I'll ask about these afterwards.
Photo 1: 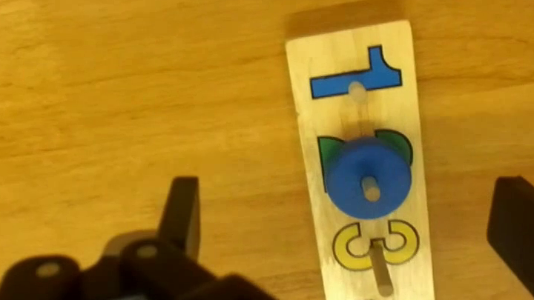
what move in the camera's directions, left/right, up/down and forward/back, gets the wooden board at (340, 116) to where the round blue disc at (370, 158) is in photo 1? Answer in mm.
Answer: 12 mm right, 19 mm down, 5 mm back
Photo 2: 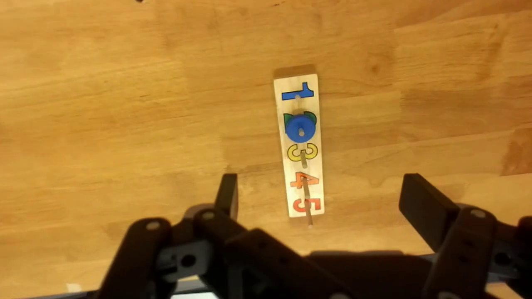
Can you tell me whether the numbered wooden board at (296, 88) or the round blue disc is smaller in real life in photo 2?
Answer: The round blue disc
